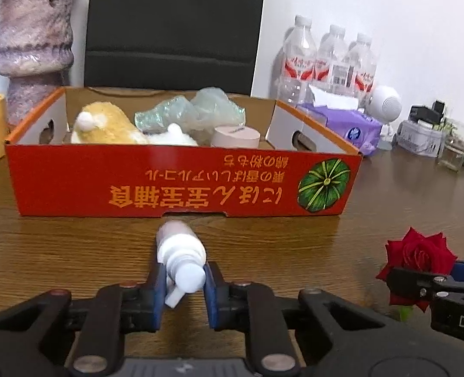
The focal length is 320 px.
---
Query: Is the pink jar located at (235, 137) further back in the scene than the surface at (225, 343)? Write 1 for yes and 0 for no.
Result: 1
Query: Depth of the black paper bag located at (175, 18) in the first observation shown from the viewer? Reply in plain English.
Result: I'd estimate 40.7 cm.
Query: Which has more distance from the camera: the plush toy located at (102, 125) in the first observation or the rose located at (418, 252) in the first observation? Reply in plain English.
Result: The plush toy is deeper.
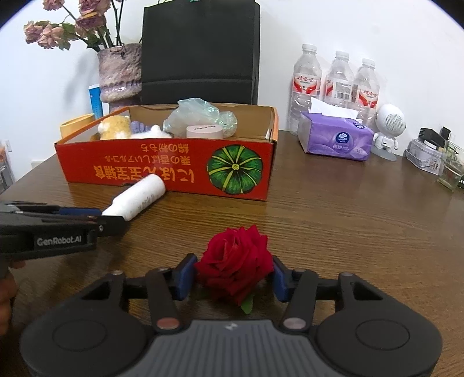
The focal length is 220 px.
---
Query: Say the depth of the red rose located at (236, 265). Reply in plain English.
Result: Its depth is about 11.9 cm.
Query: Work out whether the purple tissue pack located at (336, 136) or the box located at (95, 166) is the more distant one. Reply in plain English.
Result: The purple tissue pack is the farther one.
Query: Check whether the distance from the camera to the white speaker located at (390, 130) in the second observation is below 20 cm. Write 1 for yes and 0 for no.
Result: 0
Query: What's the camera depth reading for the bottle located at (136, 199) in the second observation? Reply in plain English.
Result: 20.9 cm, roughly.
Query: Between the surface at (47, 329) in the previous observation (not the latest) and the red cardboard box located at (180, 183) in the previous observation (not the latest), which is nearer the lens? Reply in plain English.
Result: That's the surface at (47, 329) in the previous observation (not the latest).
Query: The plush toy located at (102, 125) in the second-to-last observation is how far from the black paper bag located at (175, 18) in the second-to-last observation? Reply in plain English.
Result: Approximately 23.1 cm.
